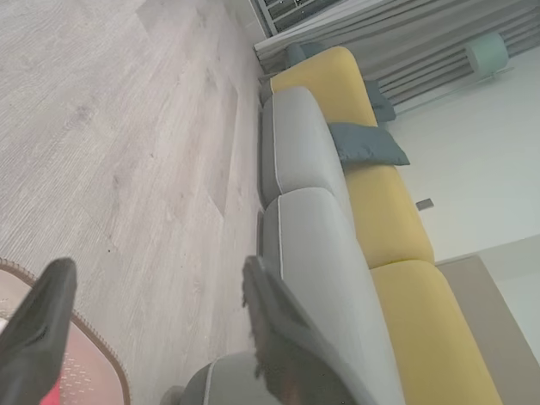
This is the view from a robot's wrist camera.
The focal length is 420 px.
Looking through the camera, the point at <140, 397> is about 77 cm away.
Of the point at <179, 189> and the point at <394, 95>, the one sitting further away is the point at <394, 95>.
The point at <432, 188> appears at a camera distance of 329 cm.
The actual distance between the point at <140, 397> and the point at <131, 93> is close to 85 cm.
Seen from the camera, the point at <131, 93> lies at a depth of 120 cm.
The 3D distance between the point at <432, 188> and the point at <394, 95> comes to 148 cm.
